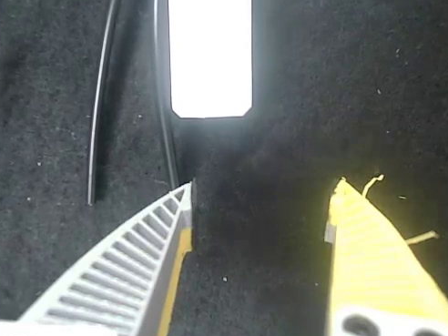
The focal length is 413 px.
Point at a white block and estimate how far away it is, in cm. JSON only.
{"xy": [209, 21], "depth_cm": 10.6}
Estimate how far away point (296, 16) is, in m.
0.134
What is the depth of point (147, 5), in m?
0.134
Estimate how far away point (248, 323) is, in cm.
14.4
